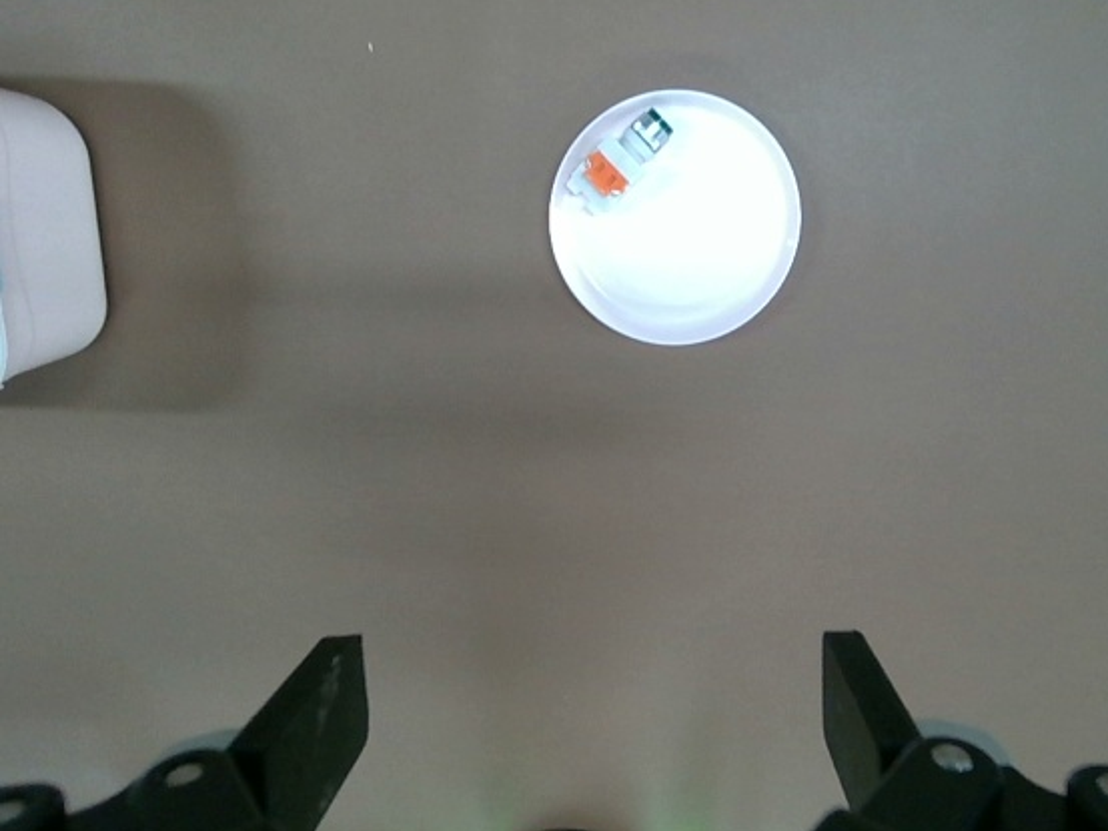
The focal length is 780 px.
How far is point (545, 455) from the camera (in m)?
0.629
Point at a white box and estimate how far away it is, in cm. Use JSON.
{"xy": [51, 251], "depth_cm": 53.2}
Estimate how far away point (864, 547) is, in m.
0.635
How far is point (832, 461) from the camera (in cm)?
62.1
